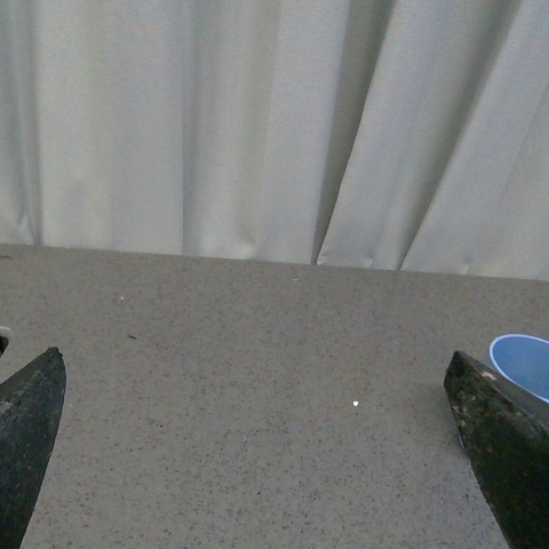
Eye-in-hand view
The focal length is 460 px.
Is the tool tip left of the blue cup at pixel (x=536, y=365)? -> yes
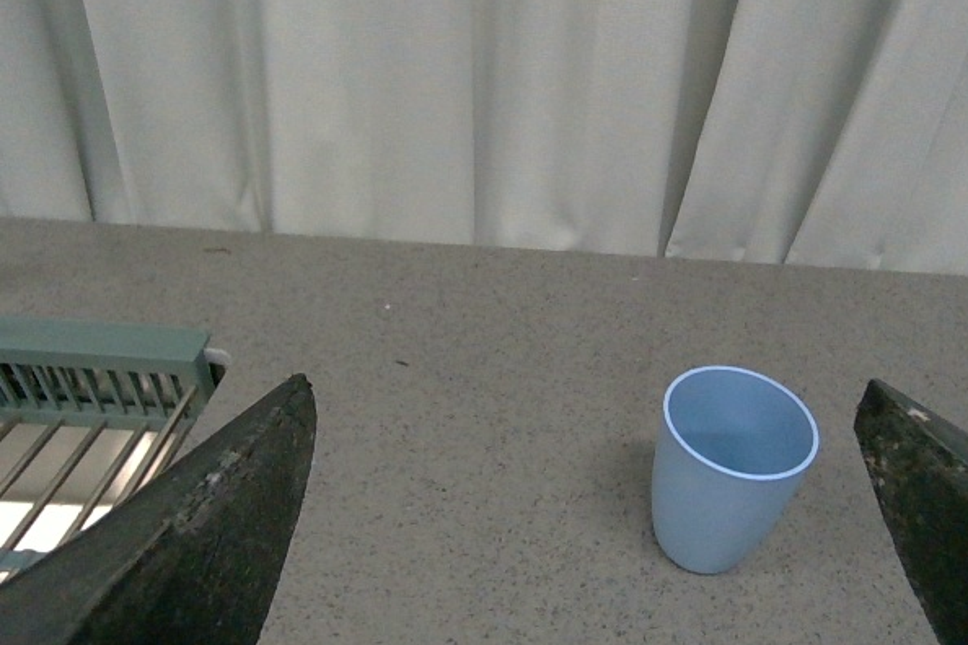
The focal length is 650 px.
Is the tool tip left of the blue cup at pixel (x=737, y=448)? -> yes
